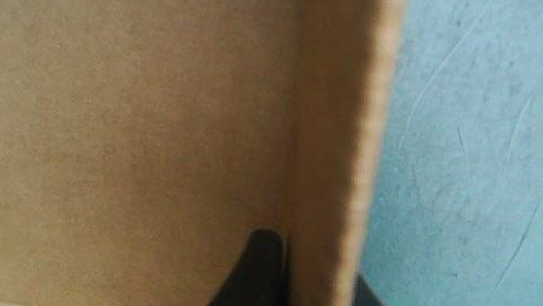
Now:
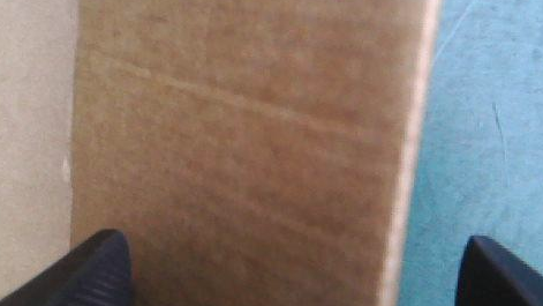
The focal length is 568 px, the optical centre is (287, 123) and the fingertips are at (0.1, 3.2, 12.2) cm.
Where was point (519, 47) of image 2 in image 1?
[474, 93]
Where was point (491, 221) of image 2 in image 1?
[457, 206]
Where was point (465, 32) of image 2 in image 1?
[438, 82]
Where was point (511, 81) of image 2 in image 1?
[469, 114]
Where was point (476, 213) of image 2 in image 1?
[447, 200]
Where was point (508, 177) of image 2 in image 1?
[468, 177]
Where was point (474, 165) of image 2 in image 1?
[445, 168]
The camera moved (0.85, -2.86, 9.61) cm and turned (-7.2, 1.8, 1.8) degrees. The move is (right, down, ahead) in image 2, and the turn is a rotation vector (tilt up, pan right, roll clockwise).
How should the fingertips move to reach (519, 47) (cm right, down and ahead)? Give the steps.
Match in image 1: (474, 93)
Lens distortion: small
Without the rotation = (474, 93) rotated by (7.2, -1.8, -1.8) degrees = (455, 16)
Disparity in x = 455 - 519 = -64 px
Pixels from centre = 455 - 287 = 168 px
Depth = (focal length * move right - pixels from centre * move ahead) / disparity = (568 * 0.85 - 168 * 9.61) / (-64) = (482.8 - 1614.48) / (-64) = -1131.68 / (-64) = 17.7 cm
Right of the camera = (x - centre x) * depth / focal length = (519 - 287) * 17.7 / 568 = 7.2 cm
Down from the camera = (y - centre y) * depth / focal length = (47 - 123) * 17.7 / 568 = -2.4 cm
From the fingertips = (right, down, depth) - fingertips = (7.2, -2.4, 17.7) - (0.1, 3.2, 12.2) = (7.1, -5.6, 5.5) cm
Would the fingertips close on that exact spot? no
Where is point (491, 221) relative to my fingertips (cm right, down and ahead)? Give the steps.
Match in image 1: (457, 206)
Lens distortion: small
Without the rotation = (457, 206) rotated by (7.2, -1.8, -1.8) degrees = (438, 129)
Disparity in y = 129 - 221 = -92 px
Pixels from centre = 129 - 123 = 6 px
Depth = (focal length * move down - pixels from centre * move ahead) / disparity = (568 * (-2.86) - 6 * 9.61) / (-92) = (-1624.48 - 57.66) / (-92) = -1682.14 / (-92) = 18.3 cm
Right of the camera = (x - centre x) * depth / focal length = (491 - 287) * 18.3 / 568 = 6.6 cm
Down from the camera = (y - centre y) * depth / focal length = (221 - 123) * 18.3 / 568 = 3.2 cm
From the fingertips = (right, down, depth) - fingertips = (6.6, 3.2, 18.3) - (0.1, 3.2, 12.2) = (6.5, 0.0, 6.1) cm
Would the fingertips close on that exact spot? no
